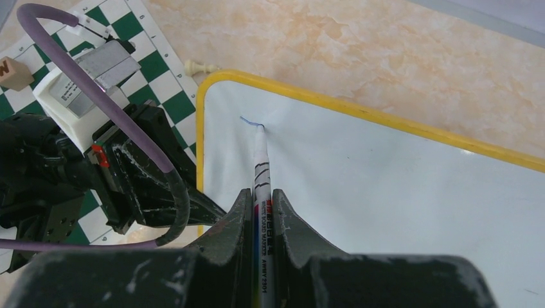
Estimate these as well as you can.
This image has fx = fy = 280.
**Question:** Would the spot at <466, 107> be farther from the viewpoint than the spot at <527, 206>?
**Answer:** Yes.

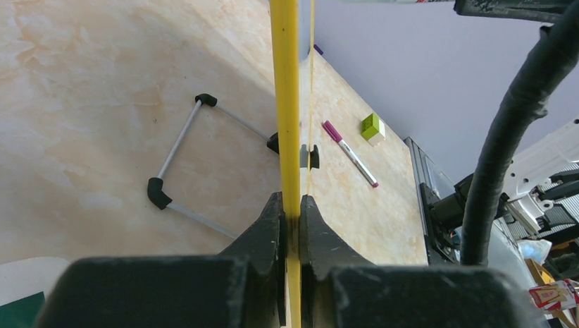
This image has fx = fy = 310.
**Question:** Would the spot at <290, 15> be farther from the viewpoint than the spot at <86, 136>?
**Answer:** No.

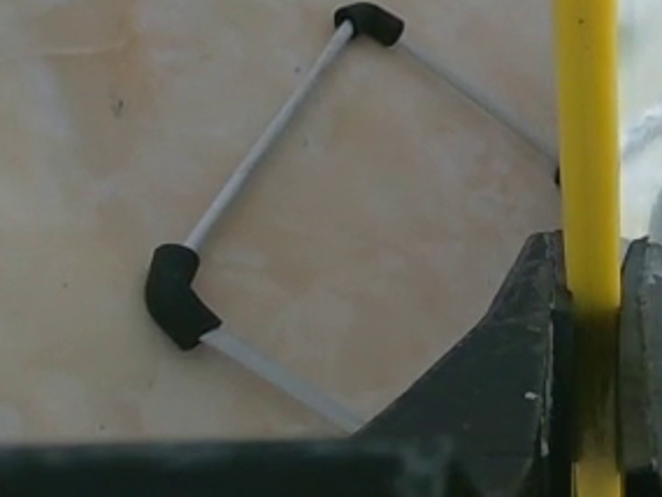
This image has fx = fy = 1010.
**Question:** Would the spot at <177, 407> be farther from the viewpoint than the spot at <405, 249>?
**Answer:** No.

